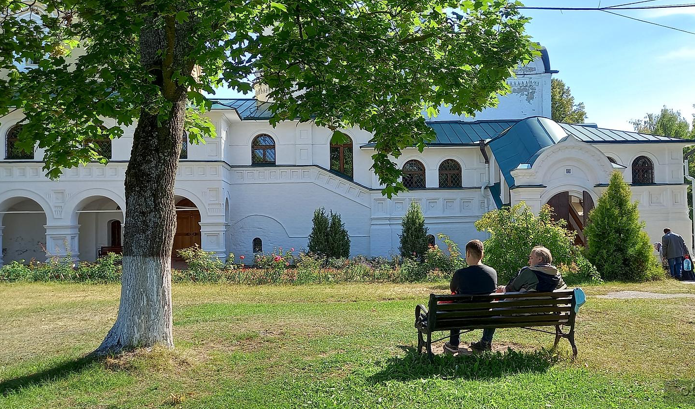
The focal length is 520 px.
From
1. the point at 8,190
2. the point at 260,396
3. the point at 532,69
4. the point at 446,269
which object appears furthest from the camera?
the point at 532,69

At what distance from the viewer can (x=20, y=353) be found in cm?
683

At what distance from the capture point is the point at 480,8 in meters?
5.55

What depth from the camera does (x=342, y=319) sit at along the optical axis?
27.7 feet

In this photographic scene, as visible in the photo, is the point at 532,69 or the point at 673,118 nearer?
the point at 532,69

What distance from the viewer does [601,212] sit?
13.8 m

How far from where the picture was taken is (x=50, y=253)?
18.9 m

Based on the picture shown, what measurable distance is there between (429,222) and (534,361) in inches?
618

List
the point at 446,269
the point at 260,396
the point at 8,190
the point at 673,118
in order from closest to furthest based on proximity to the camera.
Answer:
the point at 260,396 → the point at 446,269 → the point at 8,190 → the point at 673,118

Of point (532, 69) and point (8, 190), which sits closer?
point (8, 190)

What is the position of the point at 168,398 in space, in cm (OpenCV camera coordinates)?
(-167, 181, 488)

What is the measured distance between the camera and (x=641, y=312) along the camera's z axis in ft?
28.0

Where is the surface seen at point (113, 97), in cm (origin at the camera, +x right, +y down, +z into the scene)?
(-228, -104, 512)

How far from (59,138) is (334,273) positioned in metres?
9.55

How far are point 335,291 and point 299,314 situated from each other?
3526 mm

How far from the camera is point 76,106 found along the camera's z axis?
5034 millimetres

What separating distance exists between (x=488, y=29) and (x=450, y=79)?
0.87 m

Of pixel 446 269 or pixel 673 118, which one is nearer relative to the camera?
pixel 446 269

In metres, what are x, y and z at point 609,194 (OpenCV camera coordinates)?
(7.18, -0.27, 13.95)

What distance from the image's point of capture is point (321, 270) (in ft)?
50.2

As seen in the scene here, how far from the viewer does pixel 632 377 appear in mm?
5090

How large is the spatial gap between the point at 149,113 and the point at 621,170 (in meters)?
17.6

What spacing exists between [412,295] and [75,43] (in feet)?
26.1
